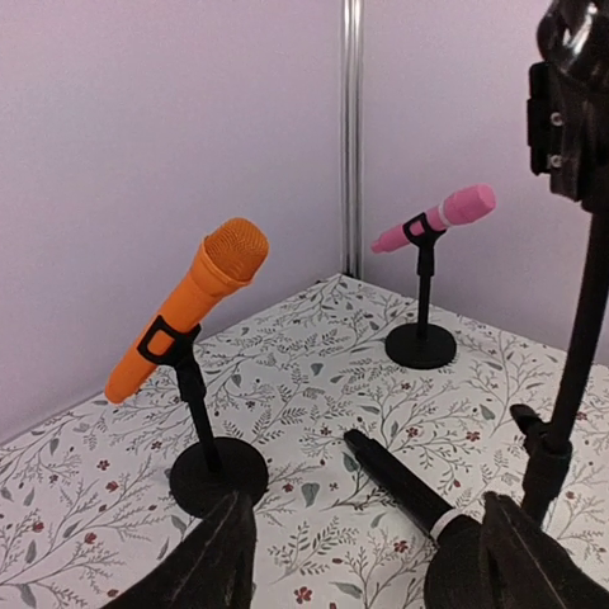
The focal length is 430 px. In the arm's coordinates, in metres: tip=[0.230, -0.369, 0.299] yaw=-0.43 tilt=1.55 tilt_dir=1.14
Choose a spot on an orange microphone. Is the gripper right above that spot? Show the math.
Orange microphone: pixel (232, 253)
Going straight down, the gripper lands: below the picture
Offset right in the picture ≈ -0.095 m
Offset up in the picture ≈ 0.222 m
Picture right, in the arm's axes = (cos(yaw), sin(yaw)) = (cos(-0.43), sin(-0.43)) = (0.909, -0.417)
Picture up, in the arm's axes = (-sin(yaw), cos(yaw)) = (0.417, 0.909)
Move = offset right × picture right + offset up × picture up = -0.095 × (0.909, -0.417) + 0.222 × (0.417, 0.909) = (0.006, 0.241) m
Goal = tip + move = (0.230, -0.369) + (0.006, 0.241) = (0.236, -0.128) m
Distance to move = √(0.006² + 0.241²) = 0.241 m
Lined up (within 0.02 m)? 0.241 ≥ 0.02, so no
